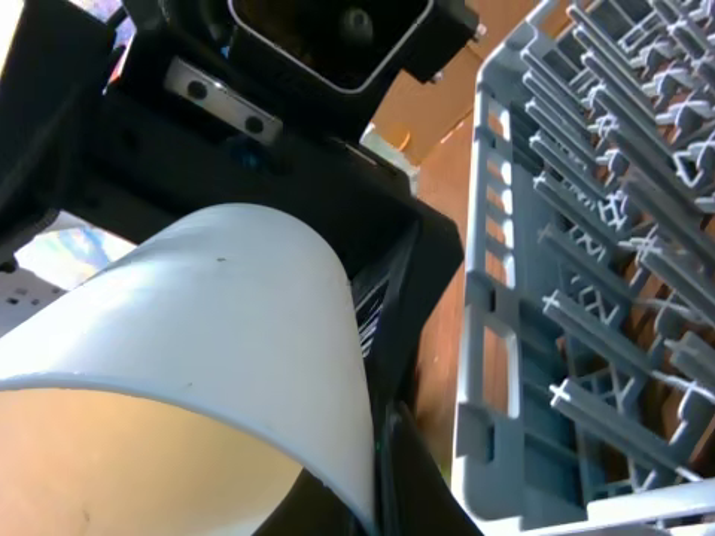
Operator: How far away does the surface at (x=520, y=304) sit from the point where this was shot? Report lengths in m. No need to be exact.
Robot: The camera is 0.32m from the surface at (x=520, y=304).
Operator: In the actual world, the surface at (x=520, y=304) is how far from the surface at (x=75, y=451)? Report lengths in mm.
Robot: Close to 276mm.
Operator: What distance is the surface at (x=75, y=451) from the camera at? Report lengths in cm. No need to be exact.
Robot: I'd estimate 11cm.
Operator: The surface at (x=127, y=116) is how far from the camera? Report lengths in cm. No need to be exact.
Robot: 15cm, roughly.
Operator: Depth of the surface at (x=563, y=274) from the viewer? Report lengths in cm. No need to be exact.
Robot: Somewhere near 36cm.
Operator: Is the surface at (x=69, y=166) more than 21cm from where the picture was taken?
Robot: no
